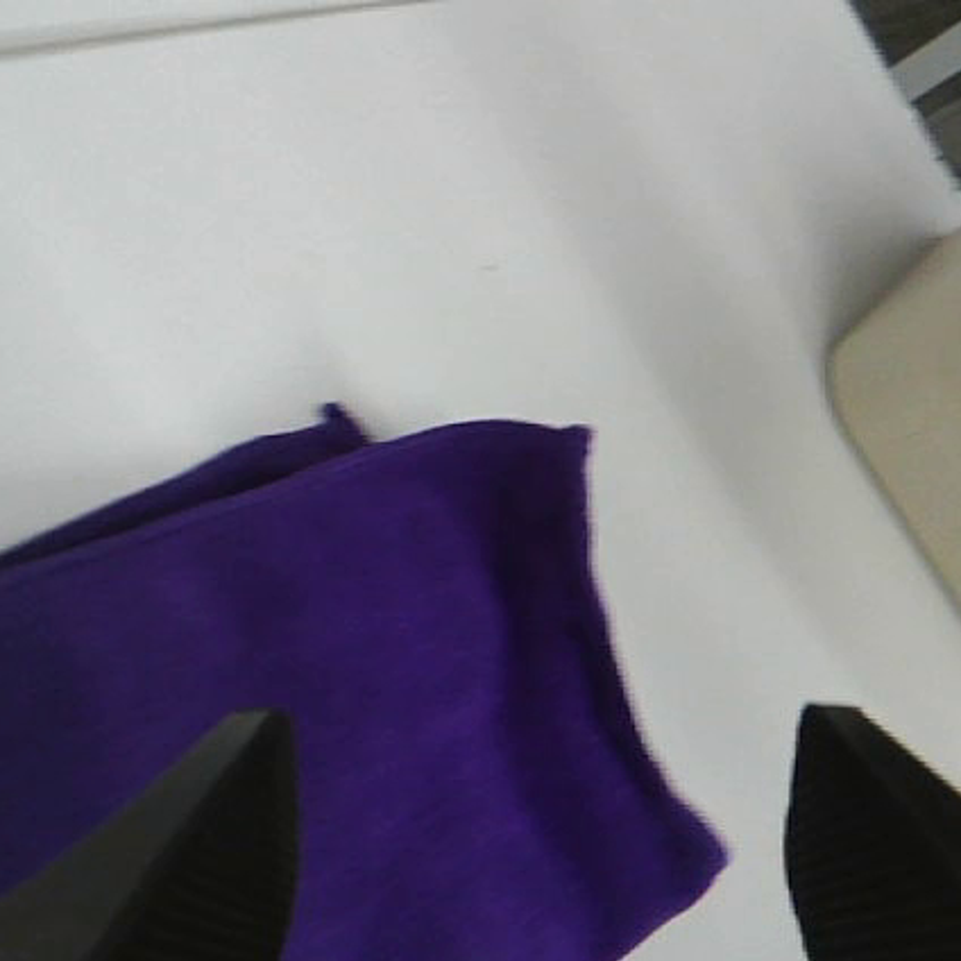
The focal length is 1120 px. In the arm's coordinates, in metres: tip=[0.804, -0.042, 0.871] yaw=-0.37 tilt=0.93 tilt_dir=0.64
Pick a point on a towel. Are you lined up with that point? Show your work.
Towel: at (395, 594)
Going straight down, the gripper lands at: (105, 862)
Offset right in the image ≈ 0.056 m
Offset up in the image ≈ 0.063 m
Image right, in the arm's axes = (cos(yaw), sin(yaw)) = (cos(-0.37), sin(-0.37)) = (0.932, -0.362)
Image up, in the arm's axes = (-sin(yaw), cos(yaw)) = (0.362, 0.932)
Move = offset right * image right + offset up * image up = 0.056 * (0.932, -0.362) + 0.063 * (0.362, 0.932) = (0.075, 0.038) m
New position = tip + move = (0.804, -0.042) + (0.075, 0.038) = (0.879, -0.004) m
Length of the move = sqrt(0.075^2 + 0.038^2) = 0.084 m
Lined up (within 0.02 m)? 0.084 >= 0.02, so no
